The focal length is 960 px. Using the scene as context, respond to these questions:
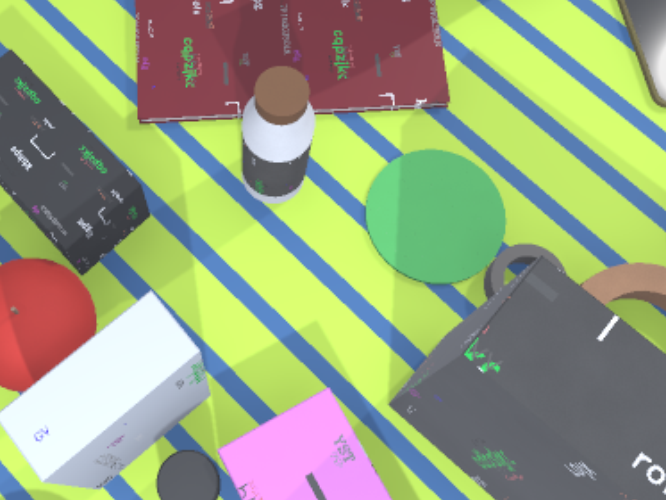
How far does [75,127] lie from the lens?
0.569 m

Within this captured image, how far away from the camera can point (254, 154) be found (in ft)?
1.842

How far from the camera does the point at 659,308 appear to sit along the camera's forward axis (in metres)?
0.647

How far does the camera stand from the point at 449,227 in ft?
2.108

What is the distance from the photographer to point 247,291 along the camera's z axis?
2.044 ft

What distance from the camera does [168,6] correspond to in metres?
0.659

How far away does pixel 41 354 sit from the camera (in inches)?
21.10
